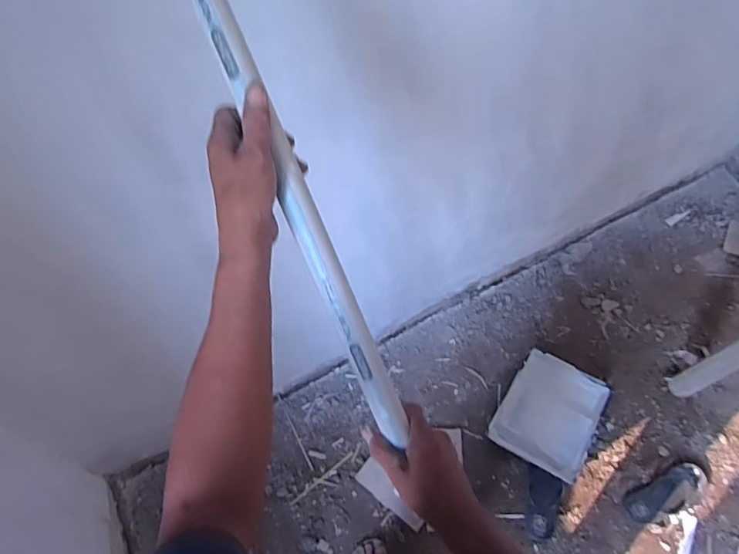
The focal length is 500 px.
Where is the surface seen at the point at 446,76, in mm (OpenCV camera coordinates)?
(153, -399, 994)

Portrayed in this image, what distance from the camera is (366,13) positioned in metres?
0.79

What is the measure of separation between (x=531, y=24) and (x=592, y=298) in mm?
1106

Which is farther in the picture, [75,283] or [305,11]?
[75,283]

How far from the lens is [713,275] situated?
6.007 ft

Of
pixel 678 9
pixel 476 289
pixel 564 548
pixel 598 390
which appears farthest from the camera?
pixel 476 289

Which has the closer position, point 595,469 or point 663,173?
point 595,469

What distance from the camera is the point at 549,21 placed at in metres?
1.02

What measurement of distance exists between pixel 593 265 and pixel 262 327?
1.73m

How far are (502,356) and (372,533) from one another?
70.0cm

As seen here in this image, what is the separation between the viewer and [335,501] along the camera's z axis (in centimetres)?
145.4

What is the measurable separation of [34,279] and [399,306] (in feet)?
3.17

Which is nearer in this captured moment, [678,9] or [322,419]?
[678,9]

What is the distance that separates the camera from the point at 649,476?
4.733 ft

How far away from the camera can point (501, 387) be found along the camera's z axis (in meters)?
1.60

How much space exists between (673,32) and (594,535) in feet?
4.35

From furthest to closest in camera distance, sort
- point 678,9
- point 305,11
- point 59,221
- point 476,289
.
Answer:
point 476,289, point 678,9, point 59,221, point 305,11

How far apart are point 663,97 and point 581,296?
0.71m

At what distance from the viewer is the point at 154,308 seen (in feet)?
3.73

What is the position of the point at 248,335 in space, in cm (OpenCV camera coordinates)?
(-10.5, 5.0, 42.9)

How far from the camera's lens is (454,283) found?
1.67 m

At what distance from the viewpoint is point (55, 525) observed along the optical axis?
1027 millimetres

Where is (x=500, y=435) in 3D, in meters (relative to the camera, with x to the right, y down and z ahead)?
(0.397, 0.482, 1.514)
